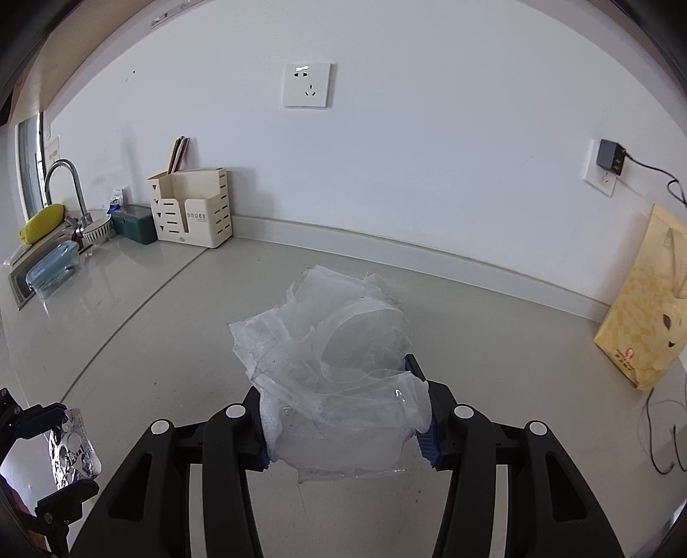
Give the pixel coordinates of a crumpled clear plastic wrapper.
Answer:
(331,369)

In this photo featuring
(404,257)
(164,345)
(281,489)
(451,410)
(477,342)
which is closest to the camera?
(451,410)

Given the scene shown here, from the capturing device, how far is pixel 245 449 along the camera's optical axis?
6.7 cm

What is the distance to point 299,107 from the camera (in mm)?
409

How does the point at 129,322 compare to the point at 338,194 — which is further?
the point at 338,194

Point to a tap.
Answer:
(78,189)

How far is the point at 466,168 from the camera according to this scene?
1.352 ft

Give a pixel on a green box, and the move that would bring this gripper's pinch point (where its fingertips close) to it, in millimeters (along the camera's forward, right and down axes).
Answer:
(135,225), offset (372, -526, -216)

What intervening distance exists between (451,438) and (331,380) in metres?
0.05

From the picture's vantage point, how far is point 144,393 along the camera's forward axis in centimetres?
24.4

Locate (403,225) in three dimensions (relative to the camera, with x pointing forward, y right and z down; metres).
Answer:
(0.498, 0.115, -0.141)

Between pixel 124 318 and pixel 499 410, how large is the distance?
1.972 feet

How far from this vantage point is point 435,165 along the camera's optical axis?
0.42 meters

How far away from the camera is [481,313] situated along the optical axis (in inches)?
19.19

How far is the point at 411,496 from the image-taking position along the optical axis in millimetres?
203

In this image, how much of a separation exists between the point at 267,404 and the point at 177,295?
422 mm

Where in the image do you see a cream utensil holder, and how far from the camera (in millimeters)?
[193,210], 472 millimeters

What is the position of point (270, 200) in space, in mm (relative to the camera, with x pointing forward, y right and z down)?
(524, -157, -206)

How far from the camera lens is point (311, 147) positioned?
45.0 cm

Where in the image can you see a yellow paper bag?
[649,301]

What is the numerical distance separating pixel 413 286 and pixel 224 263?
386 millimetres

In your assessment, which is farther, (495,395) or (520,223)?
(520,223)

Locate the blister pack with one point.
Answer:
(73, 447)
